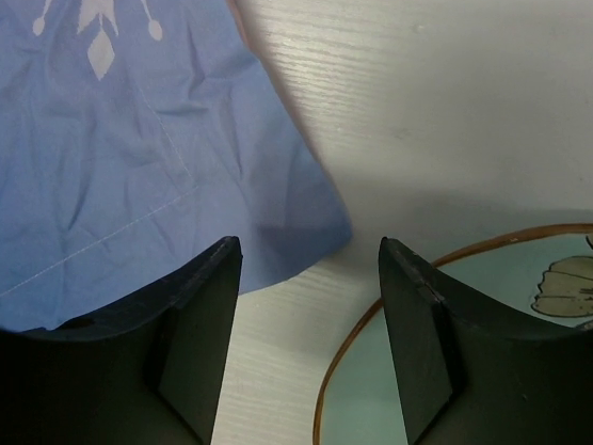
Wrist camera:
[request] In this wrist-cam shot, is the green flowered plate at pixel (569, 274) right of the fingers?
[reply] Yes
